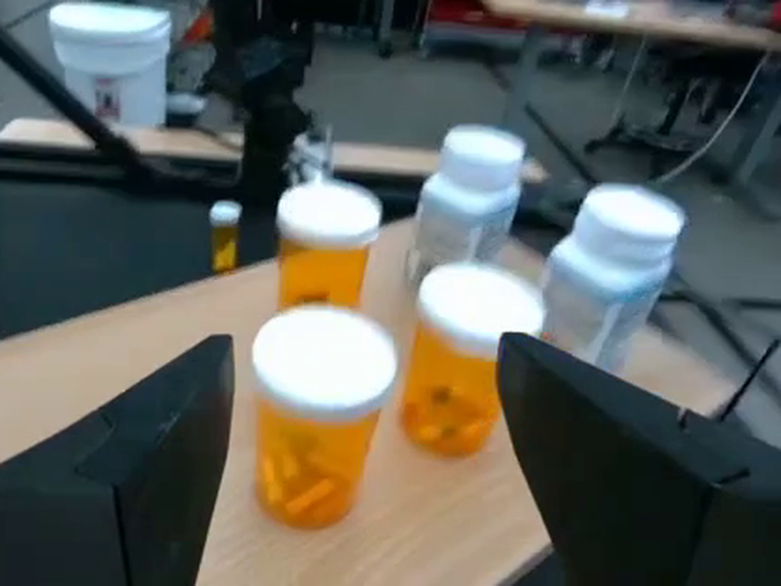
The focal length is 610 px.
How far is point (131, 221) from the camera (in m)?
0.641
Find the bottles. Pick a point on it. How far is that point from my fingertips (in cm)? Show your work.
Where the fingertips would meet: at (363, 357), depth ≈ 10.9 cm
Bottles: at (319, 409), depth ≈ 17.4 cm
Ahead = object depth - fingertip depth = 17.4 - 10.9 = 6.5 cm
Right of the fingertips ≈ -0.6 cm
Down from the fingertips ≈ 2.6 cm
Distance = √(ahead² + right² + down²) = √(6.5² + (-0.6)² + 2.6²) = 7.0 cm
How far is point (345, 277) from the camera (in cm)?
26.6
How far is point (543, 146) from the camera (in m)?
3.015
